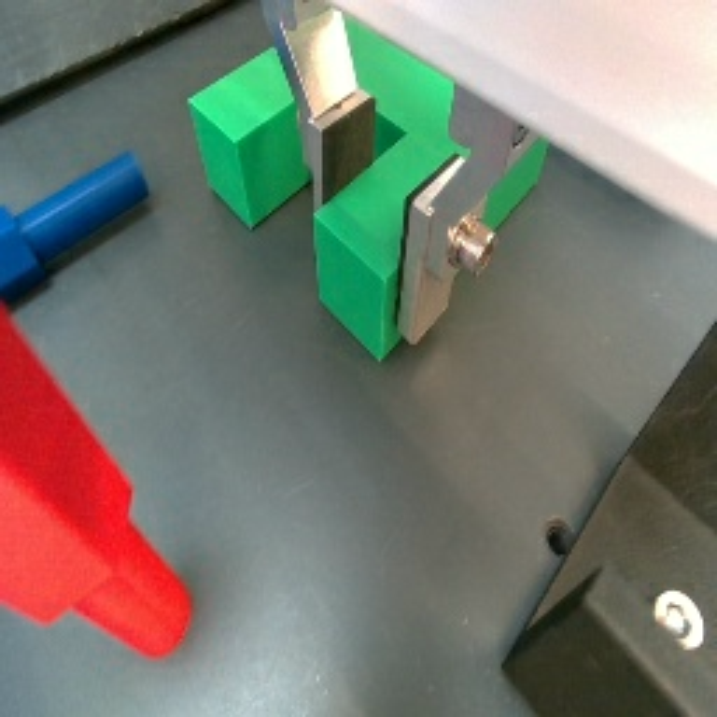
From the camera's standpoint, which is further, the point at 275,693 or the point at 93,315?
the point at 93,315

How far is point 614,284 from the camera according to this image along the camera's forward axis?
16.1 cm

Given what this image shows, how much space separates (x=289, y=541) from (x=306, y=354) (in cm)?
4.8

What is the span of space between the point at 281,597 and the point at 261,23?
0.244m

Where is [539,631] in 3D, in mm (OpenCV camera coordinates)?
(37, 40, 85)

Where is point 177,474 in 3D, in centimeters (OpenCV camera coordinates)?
(-5.1, 2.5, 12.9)

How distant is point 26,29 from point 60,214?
109mm

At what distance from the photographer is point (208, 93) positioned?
0.172 metres

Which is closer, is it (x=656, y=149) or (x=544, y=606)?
(x=656, y=149)

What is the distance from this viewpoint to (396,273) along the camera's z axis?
13.6cm

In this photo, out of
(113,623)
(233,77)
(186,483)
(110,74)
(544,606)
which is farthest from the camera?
(110,74)

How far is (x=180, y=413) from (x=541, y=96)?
11.7 cm

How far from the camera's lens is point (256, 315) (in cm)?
15.6

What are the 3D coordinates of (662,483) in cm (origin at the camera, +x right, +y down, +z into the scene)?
(8.5, 2.5, 11.8)

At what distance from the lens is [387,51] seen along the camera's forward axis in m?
0.194

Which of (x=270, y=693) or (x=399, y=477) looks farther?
(x=399, y=477)

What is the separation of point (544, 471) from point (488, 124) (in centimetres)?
7.6

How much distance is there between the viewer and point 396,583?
11.4 centimetres

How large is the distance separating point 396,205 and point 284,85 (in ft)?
0.224

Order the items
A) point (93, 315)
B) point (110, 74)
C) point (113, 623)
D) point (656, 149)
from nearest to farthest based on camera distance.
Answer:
point (656, 149), point (113, 623), point (93, 315), point (110, 74)

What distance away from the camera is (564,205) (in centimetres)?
18.1

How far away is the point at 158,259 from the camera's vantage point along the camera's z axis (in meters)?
0.169

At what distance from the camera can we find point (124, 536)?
0.255ft
